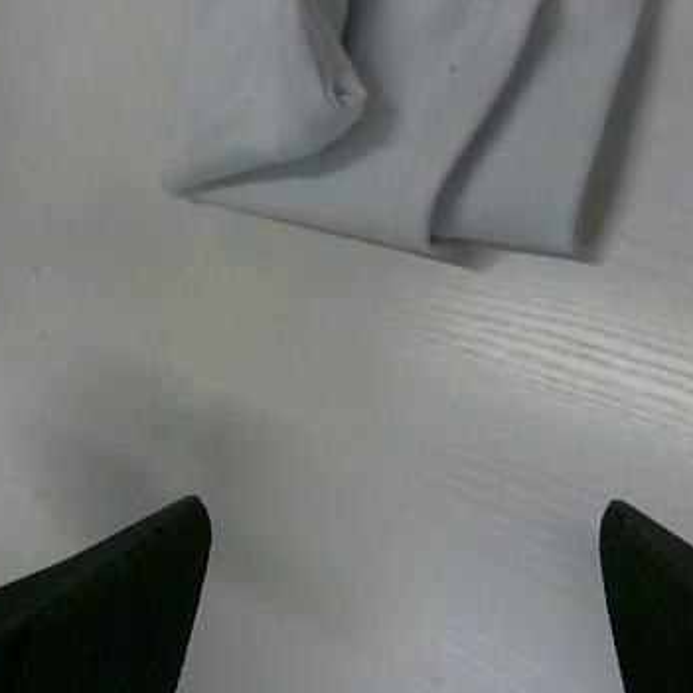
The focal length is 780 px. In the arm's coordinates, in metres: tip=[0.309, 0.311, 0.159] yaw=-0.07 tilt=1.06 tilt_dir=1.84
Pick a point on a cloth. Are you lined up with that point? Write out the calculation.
Cloth: at (271, 89)
Spot straight below the gripper: (616, 507)
Error right in the picture ≈ -0.110 m
Error up in the picture ≈ 0.154 m
Picture right, in the arm's axes = (cos(yaw), sin(yaw)) = (cos(-0.07), sin(-0.07)) = (0.998, -0.070)
Picture up, in the arm's axes = (-sin(yaw), cos(yaw)) = (0.070, 0.998)
Move = error right × picture right + error up × picture up = -0.110 × (0.998, -0.070) + 0.154 × (0.070, 0.998) = (-0.099, 0.161) m
Target = tip + move = (0.309, 0.311) + (-0.099, 0.161) = (0.210, 0.472) m
Distance to move = √((-0.099)² + 0.161²) = 0.189 m
Lined up (within 0.02 m)? 0.189 ≥ 0.02, so no
